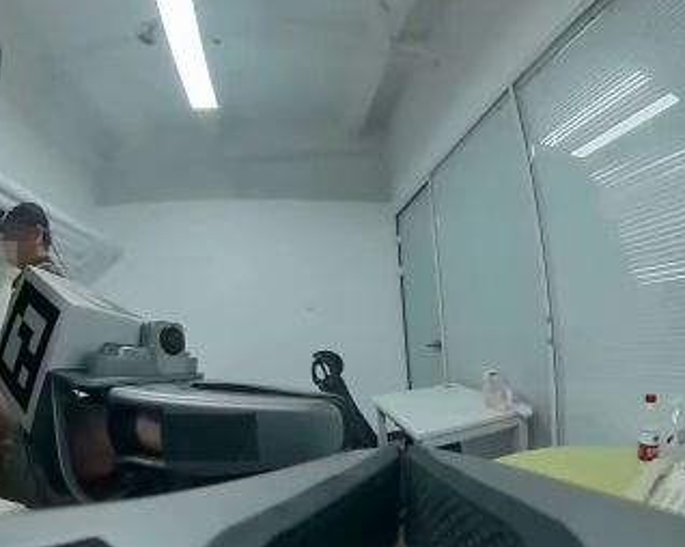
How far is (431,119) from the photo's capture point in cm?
251.1

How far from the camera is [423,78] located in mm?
2670

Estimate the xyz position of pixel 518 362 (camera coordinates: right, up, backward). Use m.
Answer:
(0.902, -0.467, -1.488)

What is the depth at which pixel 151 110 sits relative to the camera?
10.037 feet

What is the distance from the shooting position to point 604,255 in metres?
0.998

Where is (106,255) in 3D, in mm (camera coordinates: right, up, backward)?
(-2319, 193, -2935)

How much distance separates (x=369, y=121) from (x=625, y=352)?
3.624 m

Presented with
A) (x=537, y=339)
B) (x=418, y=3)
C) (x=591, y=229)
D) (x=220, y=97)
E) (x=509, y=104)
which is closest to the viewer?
(x=591, y=229)

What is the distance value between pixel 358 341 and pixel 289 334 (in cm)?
68.9

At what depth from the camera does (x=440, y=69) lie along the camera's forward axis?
2.311m

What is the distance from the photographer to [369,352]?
3.231 meters

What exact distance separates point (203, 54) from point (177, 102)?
1.437 metres

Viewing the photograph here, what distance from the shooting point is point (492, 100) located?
1662mm

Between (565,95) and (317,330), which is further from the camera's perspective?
(317,330)

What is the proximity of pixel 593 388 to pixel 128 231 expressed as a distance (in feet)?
13.156

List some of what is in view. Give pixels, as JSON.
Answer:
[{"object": "telephone", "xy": [681, 487]}]

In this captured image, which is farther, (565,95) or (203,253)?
(203,253)

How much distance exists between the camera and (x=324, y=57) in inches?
106.59
